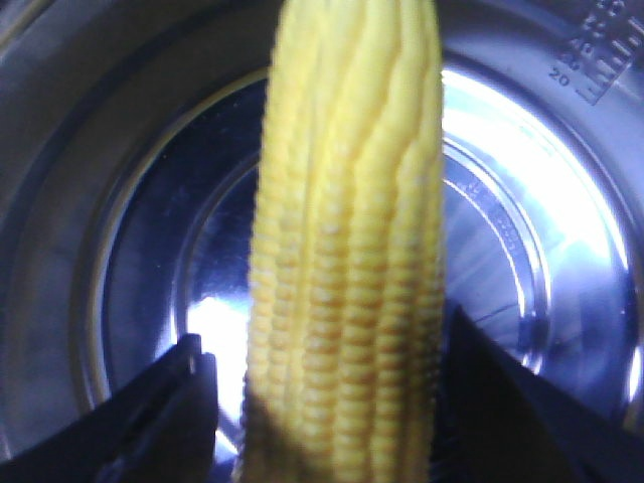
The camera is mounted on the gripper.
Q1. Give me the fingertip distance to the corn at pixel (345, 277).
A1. 29 millimetres

